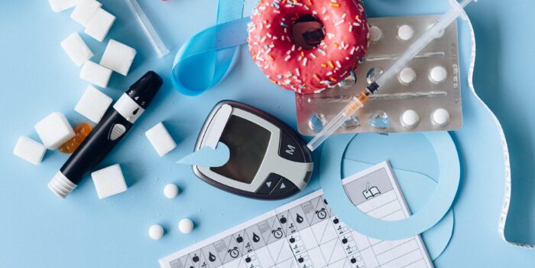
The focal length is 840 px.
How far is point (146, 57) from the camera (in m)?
0.576
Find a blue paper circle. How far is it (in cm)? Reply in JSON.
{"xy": [391, 226], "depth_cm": 57.8}
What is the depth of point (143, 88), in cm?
56.3
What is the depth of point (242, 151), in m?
0.565
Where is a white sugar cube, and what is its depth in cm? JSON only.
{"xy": [54, 130], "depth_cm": 57.0}
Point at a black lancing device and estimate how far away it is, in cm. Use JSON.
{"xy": [106, 134], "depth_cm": 56.6}
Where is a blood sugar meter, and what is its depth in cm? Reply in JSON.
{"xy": [254, 153], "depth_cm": 56.5}
